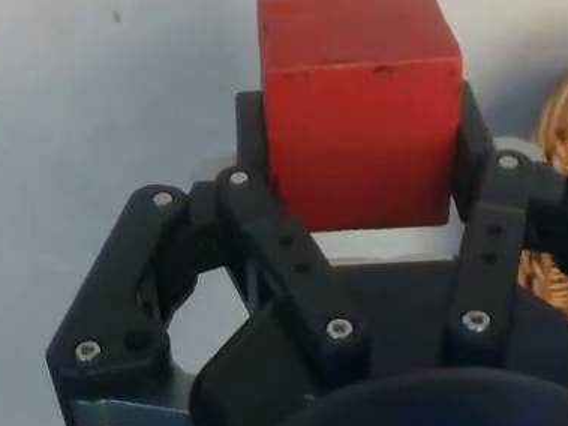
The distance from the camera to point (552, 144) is 34.7 cm.
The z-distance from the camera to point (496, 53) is 39.6 cm.
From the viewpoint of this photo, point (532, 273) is 39.4 cm away.
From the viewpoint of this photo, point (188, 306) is 46.4 cm away.
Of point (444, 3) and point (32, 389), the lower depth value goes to point (444, 3).
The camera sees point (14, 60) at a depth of 38.0 cm.
